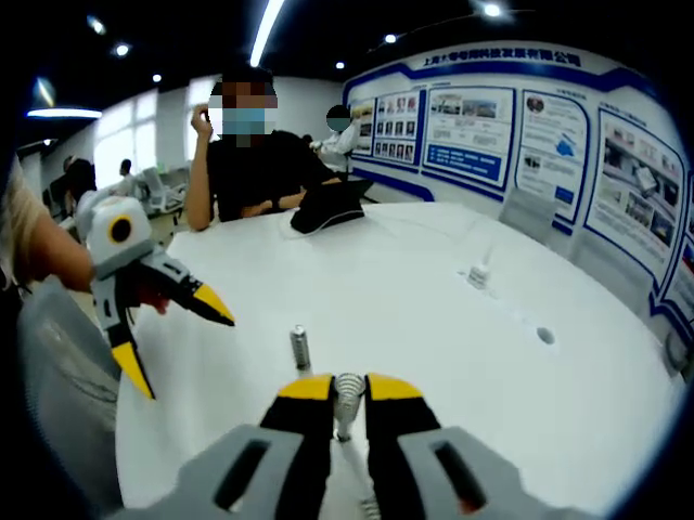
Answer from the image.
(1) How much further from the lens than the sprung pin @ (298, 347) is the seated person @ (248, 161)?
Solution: 0.366 m
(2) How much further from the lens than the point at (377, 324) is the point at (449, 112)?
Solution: 1.620 m
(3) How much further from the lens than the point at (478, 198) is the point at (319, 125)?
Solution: 1.979 m
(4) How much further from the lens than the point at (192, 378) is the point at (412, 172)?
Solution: 2.553 m
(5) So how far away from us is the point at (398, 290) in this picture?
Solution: 0.357 m
